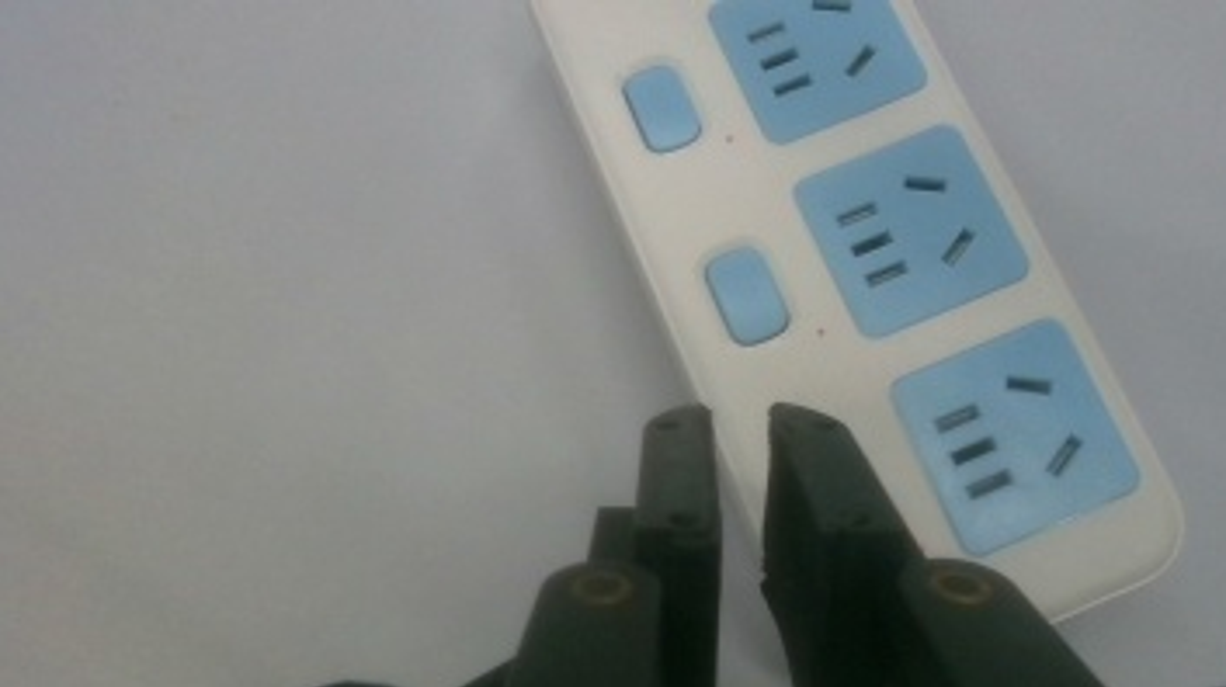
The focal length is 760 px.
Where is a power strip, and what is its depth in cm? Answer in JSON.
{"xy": [856, 279], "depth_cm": 13.8}
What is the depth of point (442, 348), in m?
0.17
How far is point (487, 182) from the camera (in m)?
0.18
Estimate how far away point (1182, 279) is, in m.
0.17
